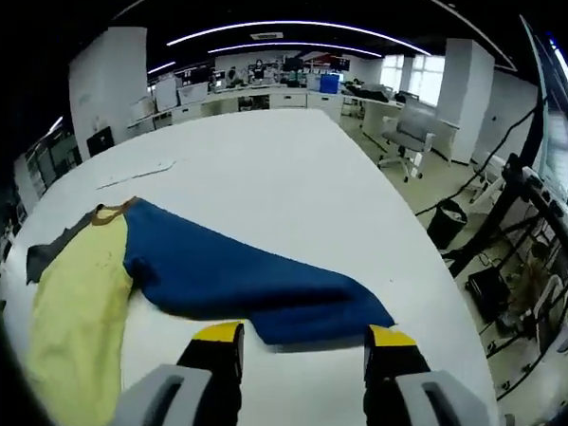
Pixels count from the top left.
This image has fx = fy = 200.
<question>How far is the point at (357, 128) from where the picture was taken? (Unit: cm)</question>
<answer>331 centimeters or so.</answer>
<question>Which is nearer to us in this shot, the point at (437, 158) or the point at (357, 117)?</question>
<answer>The point at (437, 158) is the nearer one.</answer>
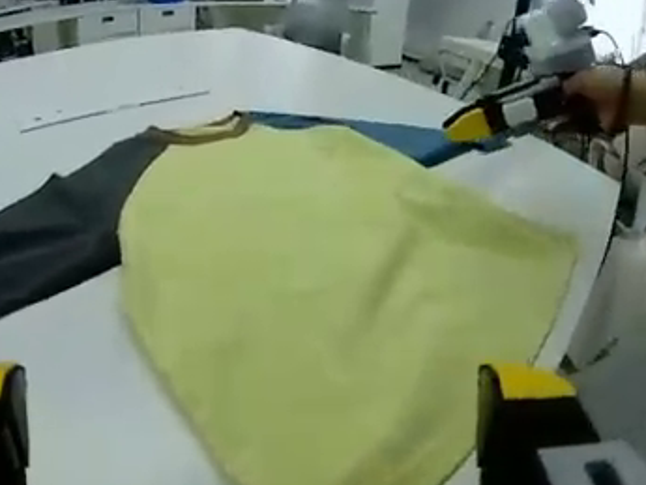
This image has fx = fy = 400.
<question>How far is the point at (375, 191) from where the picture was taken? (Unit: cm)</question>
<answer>37 centimeters or so.</answer>
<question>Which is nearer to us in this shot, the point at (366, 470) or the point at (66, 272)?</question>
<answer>The point at (366, 470) is the nearer one.</answer>
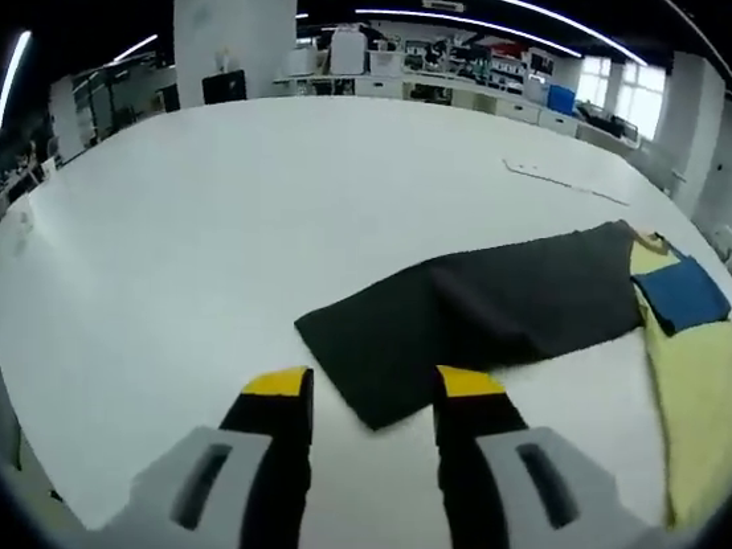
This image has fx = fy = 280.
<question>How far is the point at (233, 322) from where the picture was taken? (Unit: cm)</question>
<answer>18 centimeters or so.</answer>
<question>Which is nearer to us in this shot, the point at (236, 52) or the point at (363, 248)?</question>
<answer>The point at (363, 248) is the nearer one.</answer>
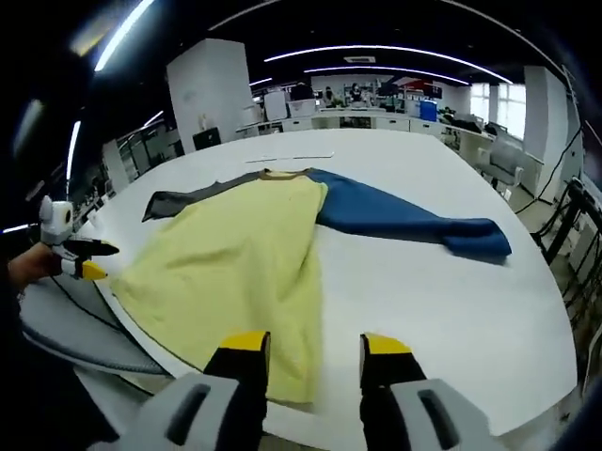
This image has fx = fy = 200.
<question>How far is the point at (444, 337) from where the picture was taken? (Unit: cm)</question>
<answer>13 centimeters or so.</answer>
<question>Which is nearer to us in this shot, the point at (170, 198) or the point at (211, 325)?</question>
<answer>The point at (211, 325) is the nearer one.</answer>
